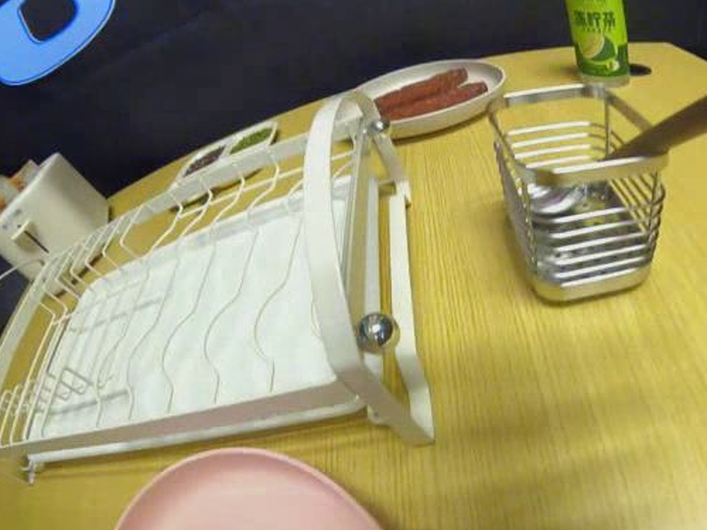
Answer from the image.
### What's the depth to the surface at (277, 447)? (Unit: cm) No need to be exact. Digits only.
24

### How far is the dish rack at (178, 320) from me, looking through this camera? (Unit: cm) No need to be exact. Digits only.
37

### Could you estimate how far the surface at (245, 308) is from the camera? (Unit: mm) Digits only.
337

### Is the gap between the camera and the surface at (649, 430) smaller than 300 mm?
Yep.

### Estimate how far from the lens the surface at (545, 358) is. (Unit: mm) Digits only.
212

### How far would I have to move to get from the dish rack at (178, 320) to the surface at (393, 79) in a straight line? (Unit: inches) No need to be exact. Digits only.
17

